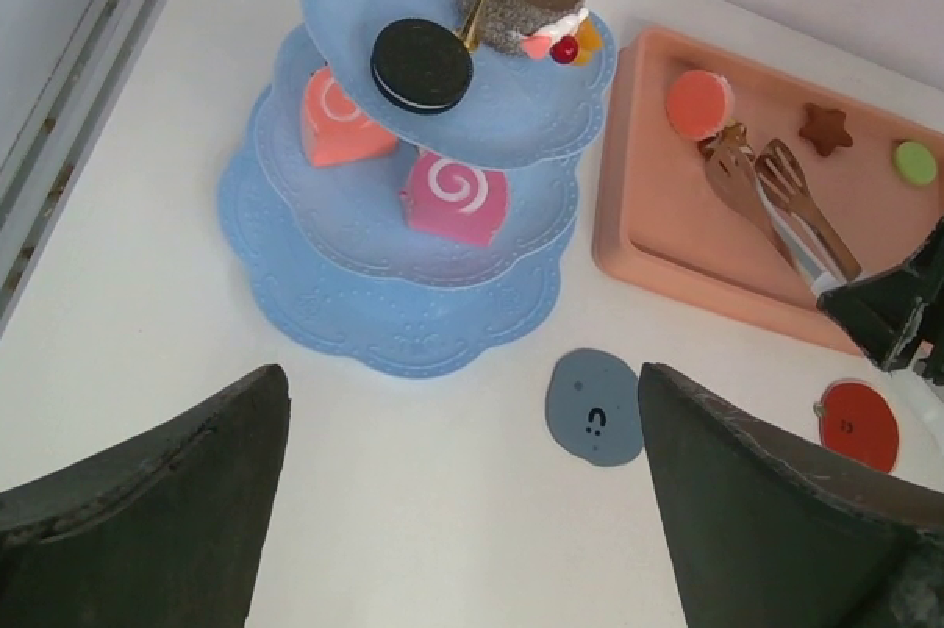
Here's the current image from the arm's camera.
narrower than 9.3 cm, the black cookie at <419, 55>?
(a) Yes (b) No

a

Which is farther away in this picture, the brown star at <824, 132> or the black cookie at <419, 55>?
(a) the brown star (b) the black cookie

a

